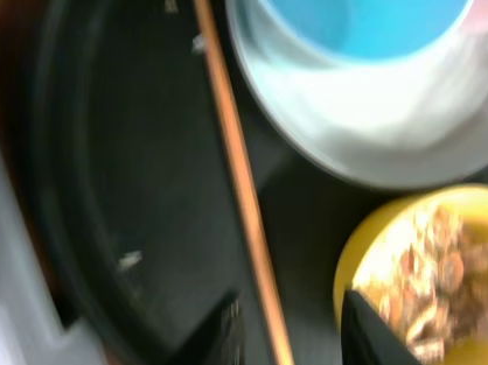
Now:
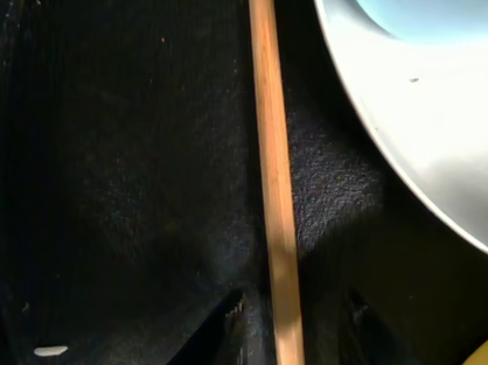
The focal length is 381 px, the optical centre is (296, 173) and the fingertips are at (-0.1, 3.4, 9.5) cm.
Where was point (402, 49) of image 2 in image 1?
[285, 74]
